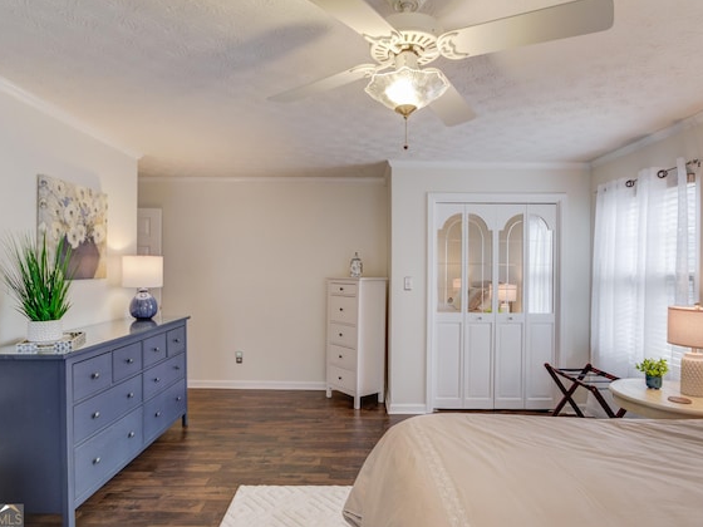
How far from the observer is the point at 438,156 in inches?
140

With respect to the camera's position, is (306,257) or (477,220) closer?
(477,220)

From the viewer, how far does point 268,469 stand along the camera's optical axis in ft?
8.97

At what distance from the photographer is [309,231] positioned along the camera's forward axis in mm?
4590

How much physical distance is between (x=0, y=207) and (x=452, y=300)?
3.48m

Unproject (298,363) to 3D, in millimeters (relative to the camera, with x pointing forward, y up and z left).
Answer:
(4564, -1163, 624)

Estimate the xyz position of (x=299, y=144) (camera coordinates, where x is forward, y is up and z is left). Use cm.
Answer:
(325, 98, 43)

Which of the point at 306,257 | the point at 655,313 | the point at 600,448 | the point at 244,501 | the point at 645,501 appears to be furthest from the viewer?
the point at 306,257

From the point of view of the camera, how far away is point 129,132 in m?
2.95

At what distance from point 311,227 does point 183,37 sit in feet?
9.68

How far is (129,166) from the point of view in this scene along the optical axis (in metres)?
3.48

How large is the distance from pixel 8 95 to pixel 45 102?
0.22 metres

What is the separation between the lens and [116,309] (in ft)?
10.7

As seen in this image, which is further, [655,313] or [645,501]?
[655,313]

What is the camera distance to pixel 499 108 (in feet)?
8.16

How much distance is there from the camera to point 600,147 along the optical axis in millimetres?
3314

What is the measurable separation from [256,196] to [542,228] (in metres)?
3.09

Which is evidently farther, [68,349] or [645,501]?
[68,349]

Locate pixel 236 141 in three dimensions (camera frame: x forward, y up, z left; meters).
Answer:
(3.16, 0.99, 0.93)

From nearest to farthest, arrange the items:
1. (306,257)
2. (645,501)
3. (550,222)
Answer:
(645,501) < (550,222) < (306,257)

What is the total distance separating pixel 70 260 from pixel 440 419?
2.63 metres

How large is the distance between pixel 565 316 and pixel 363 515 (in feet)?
10.0

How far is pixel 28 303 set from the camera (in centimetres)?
208
